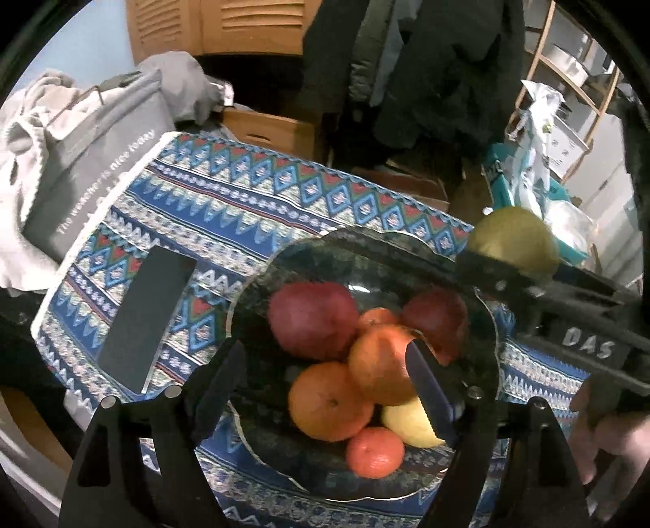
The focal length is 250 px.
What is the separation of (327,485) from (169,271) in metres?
0.27

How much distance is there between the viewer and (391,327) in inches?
6.22

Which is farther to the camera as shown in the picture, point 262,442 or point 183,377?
point 183,377

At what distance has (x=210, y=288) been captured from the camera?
24.3 centimetres

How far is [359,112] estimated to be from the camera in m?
0.47

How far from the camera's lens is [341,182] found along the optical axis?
29.6 centimetres

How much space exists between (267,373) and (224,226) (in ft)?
0.56

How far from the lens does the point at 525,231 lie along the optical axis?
105 millimetres

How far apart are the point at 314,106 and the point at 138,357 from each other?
0.54m

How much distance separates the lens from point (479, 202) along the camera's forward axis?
47.2 cm

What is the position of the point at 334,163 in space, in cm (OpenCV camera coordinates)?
(3.7, -36.7, 77.6)

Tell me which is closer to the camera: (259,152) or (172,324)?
(172,324)

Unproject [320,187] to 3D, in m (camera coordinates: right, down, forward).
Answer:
(-0.003, -0.106, 0.296)

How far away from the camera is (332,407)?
0.512ft

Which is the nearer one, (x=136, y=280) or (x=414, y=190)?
(x=136, y=280)

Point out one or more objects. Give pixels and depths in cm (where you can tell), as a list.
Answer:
- yellow lemon (406,423): 15.7 cm
- grey tote bag (94,175)
- dark glass bowl (366,252)
- small mandarin (376,451): 14.2 cm
- black phone (146,317): 20.8 cm

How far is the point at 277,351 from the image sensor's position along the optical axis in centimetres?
21.9

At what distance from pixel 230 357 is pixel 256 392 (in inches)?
5.23
